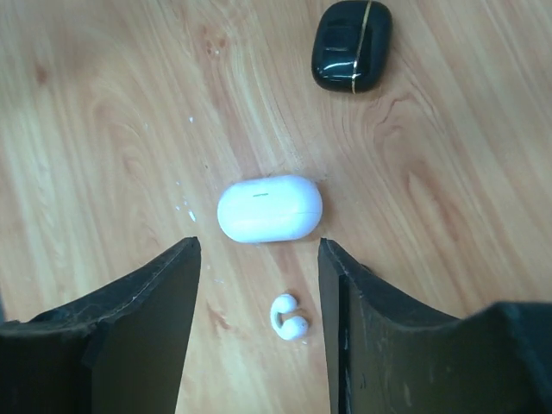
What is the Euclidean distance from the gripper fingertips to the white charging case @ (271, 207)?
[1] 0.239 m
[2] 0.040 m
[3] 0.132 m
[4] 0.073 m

4

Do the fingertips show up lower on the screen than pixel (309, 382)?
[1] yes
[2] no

2

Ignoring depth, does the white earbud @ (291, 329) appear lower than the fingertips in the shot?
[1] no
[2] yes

2

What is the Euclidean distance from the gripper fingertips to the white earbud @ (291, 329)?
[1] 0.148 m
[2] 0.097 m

2

